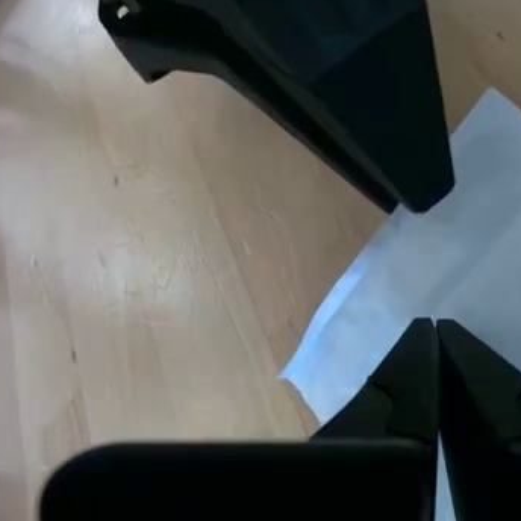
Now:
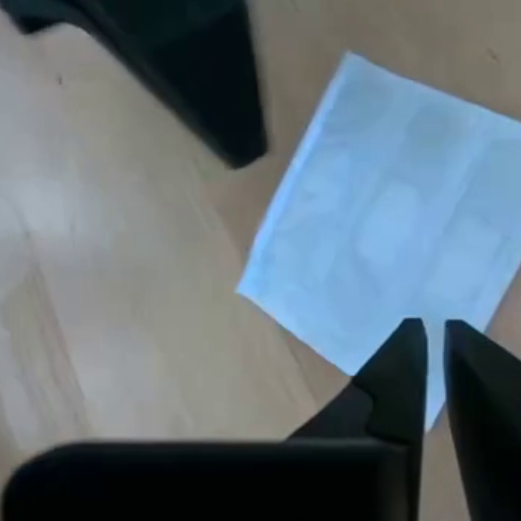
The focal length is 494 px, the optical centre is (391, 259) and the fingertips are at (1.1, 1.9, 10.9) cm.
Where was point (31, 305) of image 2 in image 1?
[68, 428]
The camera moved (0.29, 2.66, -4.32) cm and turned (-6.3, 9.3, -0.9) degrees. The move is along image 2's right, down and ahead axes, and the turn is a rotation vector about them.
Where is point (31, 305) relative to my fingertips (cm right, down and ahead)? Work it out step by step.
Same point in image 1: (68, 428)
Lens distortion: small
With the camera's turn undone = (68, 428) rotated by (6.3, -9.3, 0.9) degrees = (-50, 381)
Disparity in x = -50 - 31 = -81 px
Pixels from centre = -50 - 391 = -441 px
Depth = (focal length · move right - pixels from centre · move ahead) / disparity = (494 · 0.29 - (-441) · (-4.32)) / (-81) = (143.26 - 1905.12) / (-81) = -1761.86 / (-81) = 21.8 cm
Right of the camera ≈ -16.1 cm
Down from the camera ≈ 2.0 cm
Offset = (right, down, depth) - fingertips = (-16.1, 2.0, 21.8) - (1.1, 1.9, 10.9) = (-17.2, 0.1, 10.9) cm
Between the fingers? no
